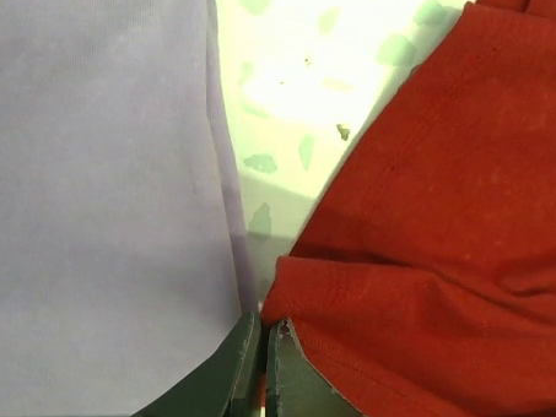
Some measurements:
I'd like the distance from the camera to the surface at (212, 147). Report lengths in centimeters.
17.0 cm
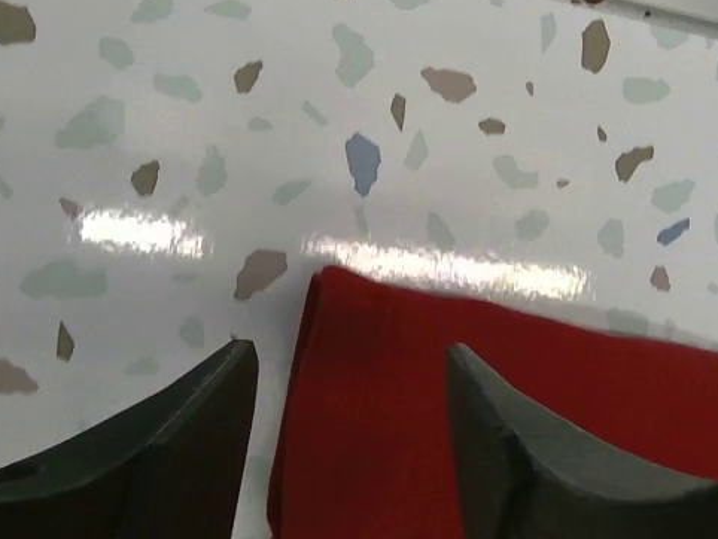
I'd like the distance from the camera to the surface at (215, 204). Report lengths in centimeters.
20.0 cm
